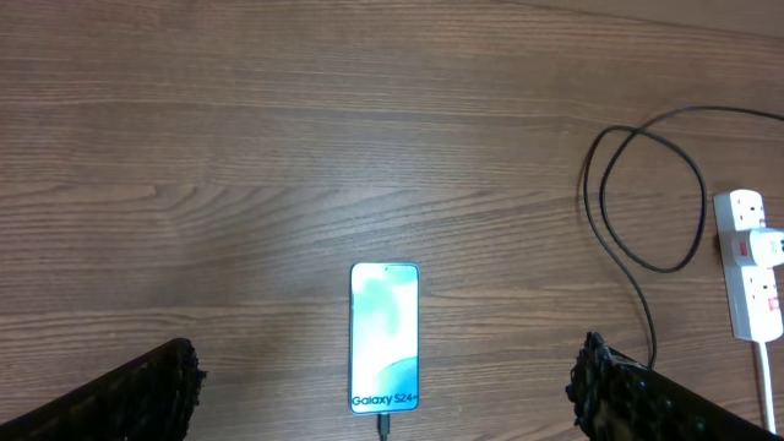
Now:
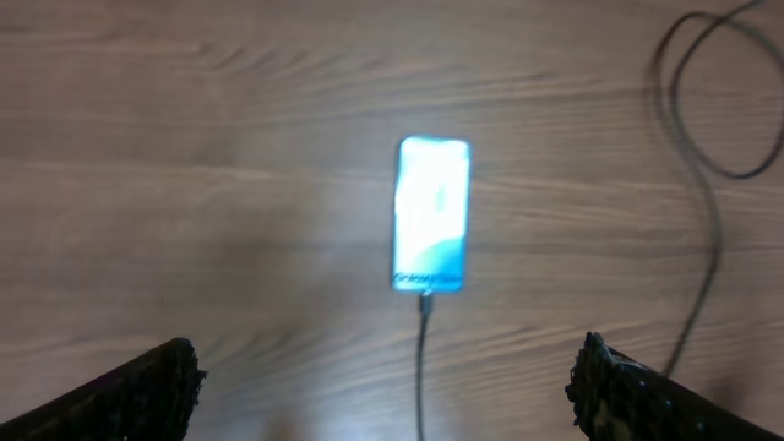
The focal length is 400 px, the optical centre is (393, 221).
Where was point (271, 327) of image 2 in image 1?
out of view
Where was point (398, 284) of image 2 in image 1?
[357, 407]
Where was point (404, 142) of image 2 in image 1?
[355, 268]
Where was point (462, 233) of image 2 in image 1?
[416, 351]
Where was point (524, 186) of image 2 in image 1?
[472, 298]
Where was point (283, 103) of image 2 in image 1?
[237, 238]
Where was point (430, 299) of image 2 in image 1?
[388, 418]
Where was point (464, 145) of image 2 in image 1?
[412, 267]
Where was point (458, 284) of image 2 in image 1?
[415, 402]
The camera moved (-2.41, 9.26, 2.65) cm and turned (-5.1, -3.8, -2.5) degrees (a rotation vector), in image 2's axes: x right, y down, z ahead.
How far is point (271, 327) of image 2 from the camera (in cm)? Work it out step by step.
Match in image 1: out of view, so can't triangulate
Estimated depth: about 39.3 cm
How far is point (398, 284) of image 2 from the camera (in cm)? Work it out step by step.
Match in image 1: (357, 407)
Lens distortion: small
Corrected for the turn = (357, 407) rotated by (5.1, 3.8, 2.5) degrees = (377, 364)
Disparity in y = 364 - 284 = 80 px
Pixels from centre = 364 - 221 = 143 px
Depth = (focal length * move down - pixels from centre * move ahead) / disparity = (400 * 9.26 - 143 * 2.65) / 80 = (3704 - 378.95) / 80 = 3325.05 / 80 = 41.6 cm
